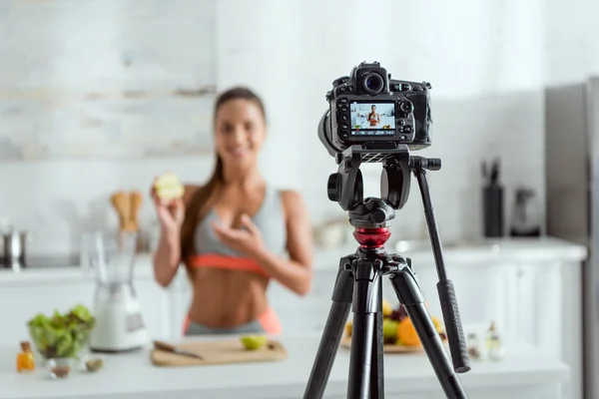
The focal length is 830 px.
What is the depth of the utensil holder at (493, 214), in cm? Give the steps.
Edge pixels: (493, 184), (493, 237)
True size ≈ 24.4 cm
Size in pixels = 237 - 184 = 53 px
Depth = focal length · true size / size in pixels = 830 · 24.4 / 53 = 382.1 cm
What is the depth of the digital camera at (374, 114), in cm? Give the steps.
Edge pixels: (319, 123), (432, 123)
True size ≈ 17.1 cm
Size in pixels = 432 - 319 = 113 px
Depth = focal length · true size / size in pixels = 830 · 17.1 / 113 = 125.6 cm
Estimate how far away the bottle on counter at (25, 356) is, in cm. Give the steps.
Edge pixels: (24, 341), (25, 370)
True size ≈ 6.8 cm
Size in pixels = √((25 - 24)² + (370 - 341)²) = 29 px
Depth = focal length · true size / size in pixels = 830 · 6.8 / 29 = 194.6 cm
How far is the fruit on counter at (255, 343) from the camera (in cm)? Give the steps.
Edge pixels: (240, 341), (267, 341)
True size ≈ 6.6 cm
Size in pixels = 267 - 240 = 27 px
Depth = focal length · true size / size in pixels = 830 · 6.6 / 27 = 202.9 cm
